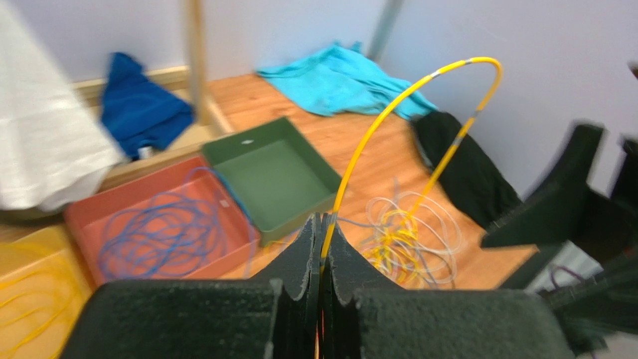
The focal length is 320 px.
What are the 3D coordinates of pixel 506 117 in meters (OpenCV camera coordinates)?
(0.430, -0.152, 0.756)

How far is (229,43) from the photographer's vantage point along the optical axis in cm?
70.4

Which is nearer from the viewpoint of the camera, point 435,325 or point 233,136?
point 435,325

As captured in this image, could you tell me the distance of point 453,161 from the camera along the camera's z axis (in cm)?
71.1

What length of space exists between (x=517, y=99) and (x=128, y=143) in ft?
2.608

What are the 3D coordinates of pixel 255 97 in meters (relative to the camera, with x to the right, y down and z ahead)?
(-0.158, -0.196, 0.750)

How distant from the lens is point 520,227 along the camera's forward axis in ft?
0.847

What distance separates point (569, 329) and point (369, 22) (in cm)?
89.6

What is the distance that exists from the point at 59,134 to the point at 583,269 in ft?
2.979

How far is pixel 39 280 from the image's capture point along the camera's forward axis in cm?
42.8

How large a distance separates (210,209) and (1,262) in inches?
10.35

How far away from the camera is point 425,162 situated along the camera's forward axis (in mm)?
729

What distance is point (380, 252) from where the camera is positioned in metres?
0.564

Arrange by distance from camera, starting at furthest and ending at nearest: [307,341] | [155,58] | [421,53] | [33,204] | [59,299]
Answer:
[421,53]
[155,58]
[59,299]
[33,204]
[307,341]

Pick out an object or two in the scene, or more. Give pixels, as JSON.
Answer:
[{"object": "yellow cable", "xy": [390, 107]}]

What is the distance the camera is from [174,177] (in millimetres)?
538

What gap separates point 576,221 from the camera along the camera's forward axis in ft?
0.849

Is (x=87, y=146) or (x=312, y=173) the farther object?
(x=312, y=173)
